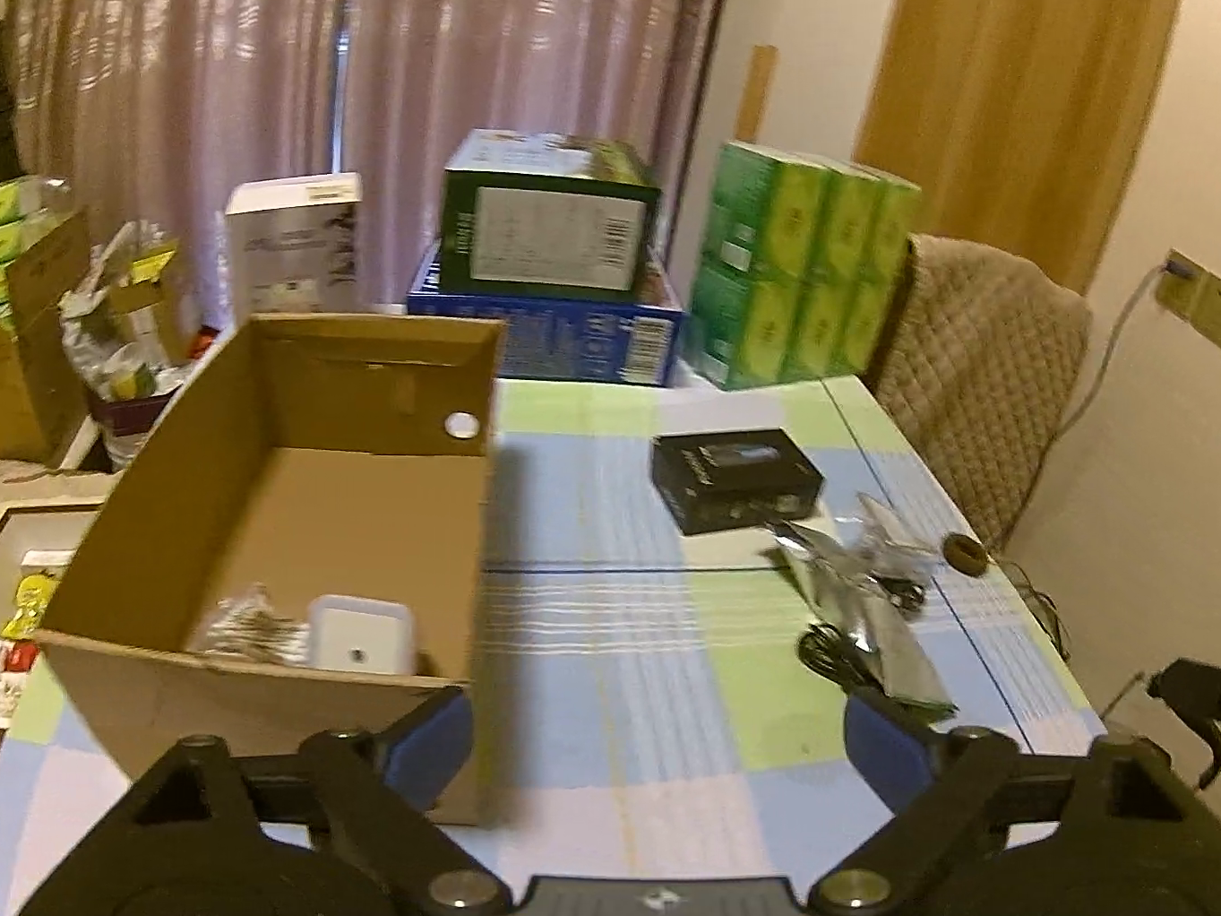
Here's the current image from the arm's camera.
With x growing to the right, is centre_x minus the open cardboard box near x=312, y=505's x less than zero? no
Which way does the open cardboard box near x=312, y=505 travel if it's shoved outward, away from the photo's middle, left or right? left
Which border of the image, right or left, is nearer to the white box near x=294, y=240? left
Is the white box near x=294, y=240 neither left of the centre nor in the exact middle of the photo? no
